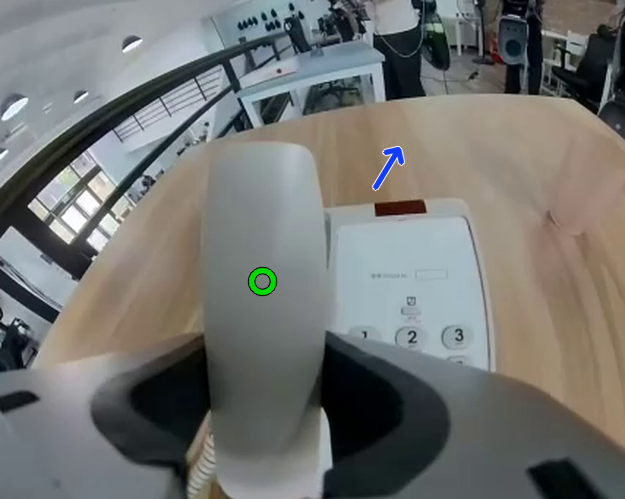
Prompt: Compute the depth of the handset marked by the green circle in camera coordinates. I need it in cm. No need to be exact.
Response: 7 cm.

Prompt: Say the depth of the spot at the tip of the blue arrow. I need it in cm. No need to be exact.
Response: 34 cm.

